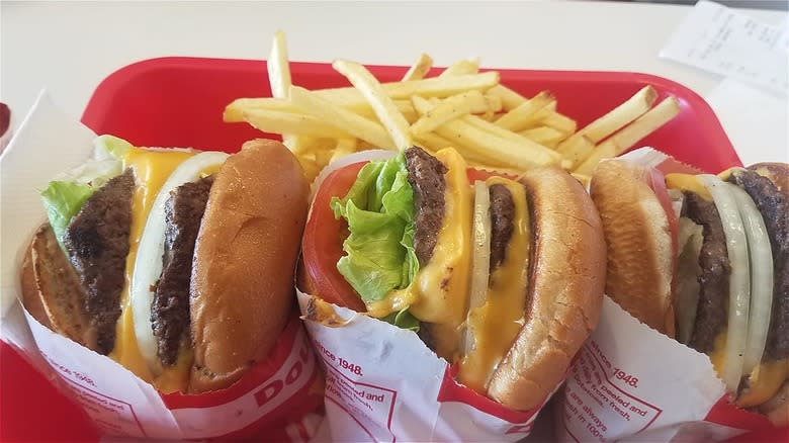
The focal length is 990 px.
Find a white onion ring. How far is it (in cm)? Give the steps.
Location: (157, 251)
Edges: (143, 358), (189, 158)
Apparent size = √((189 − 143)² + (358 − 158)²) = 205 px
Real size ≈ 7.8 cm
Depth = focal length × real size / apparent size = 990 × 7.8 / 205 = 37.7 cm
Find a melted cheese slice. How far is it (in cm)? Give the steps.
Location: (142, 204)
Edges: (140, 376), (148, 150)
Apparent size = √((148 − 140)² + (376 − 150)²) = 226 px
Real size ≈ 8.9 cm
Depth = focal length × real size / apparent size = 990 × 8.9 / 226 = 39.0 cm
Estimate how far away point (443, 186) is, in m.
0.394
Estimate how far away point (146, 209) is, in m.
0.387
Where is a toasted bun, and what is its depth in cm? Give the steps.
Location: (246, 261)
Edges: (217, 388), (272, 142)
Apparent size = √((272 − 217)² + (388 − 142)²) = 252 px
Real size ≈ 9.8 cm
Depth = focal length × real size / apparent size = 990 × 9.8 / 252 = 38.5 cm
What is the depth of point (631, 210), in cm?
40.2
